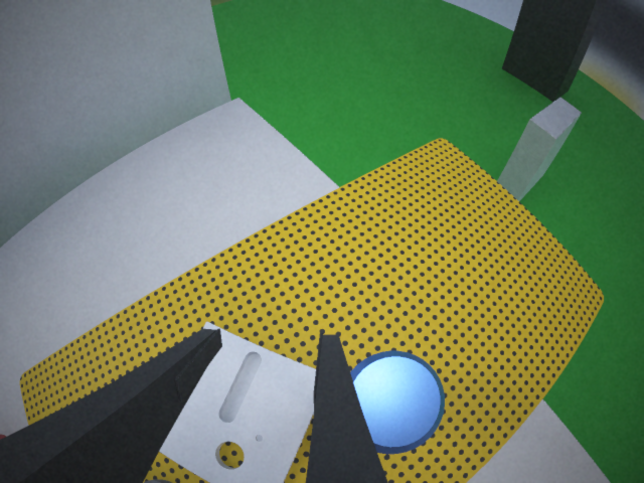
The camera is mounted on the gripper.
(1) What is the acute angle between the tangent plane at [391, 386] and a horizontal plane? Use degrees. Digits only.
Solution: 0
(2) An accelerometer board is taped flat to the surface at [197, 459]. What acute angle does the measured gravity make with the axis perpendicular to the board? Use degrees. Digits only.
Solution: 0
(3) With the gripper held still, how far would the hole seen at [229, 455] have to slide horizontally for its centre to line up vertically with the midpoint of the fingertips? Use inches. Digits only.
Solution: 4
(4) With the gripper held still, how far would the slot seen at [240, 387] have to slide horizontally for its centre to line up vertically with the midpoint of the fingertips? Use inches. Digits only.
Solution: 2
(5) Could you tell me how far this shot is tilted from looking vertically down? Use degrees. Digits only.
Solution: 32
